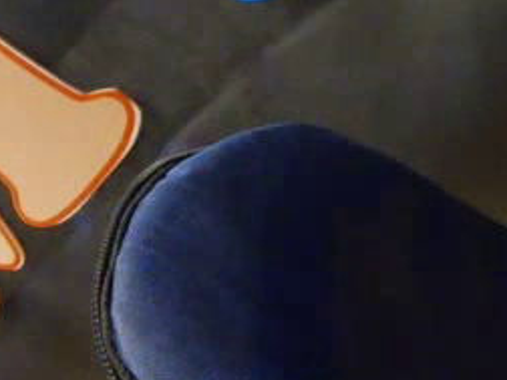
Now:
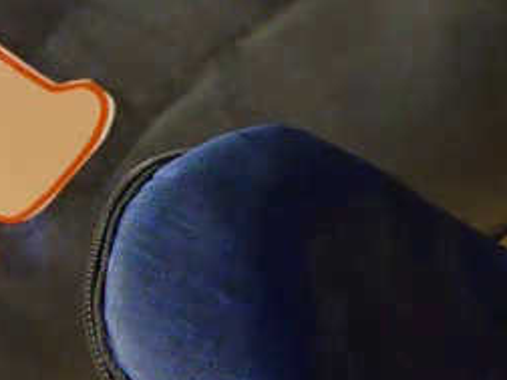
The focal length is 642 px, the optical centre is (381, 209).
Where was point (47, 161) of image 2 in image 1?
[75, 169]
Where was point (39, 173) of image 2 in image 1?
[68, 180]
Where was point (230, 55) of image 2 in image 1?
[255, 63]
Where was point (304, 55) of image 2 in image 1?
[331, 63]
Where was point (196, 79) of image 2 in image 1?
[221, 87]
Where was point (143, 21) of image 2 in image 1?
[166, 29]
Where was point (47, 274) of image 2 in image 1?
[76, 275]
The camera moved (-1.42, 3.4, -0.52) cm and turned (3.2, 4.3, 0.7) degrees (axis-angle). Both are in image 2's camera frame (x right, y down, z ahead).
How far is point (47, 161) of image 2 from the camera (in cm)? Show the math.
In image 1: (75, 169)
Lens distortion: too large to triangulate
Depth by eye ~ 45.1 cm
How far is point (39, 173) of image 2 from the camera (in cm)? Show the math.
In image 1: (68, 180)
Lens distortion: too large to triangulate
Depth by eye ~ 45.4 cm
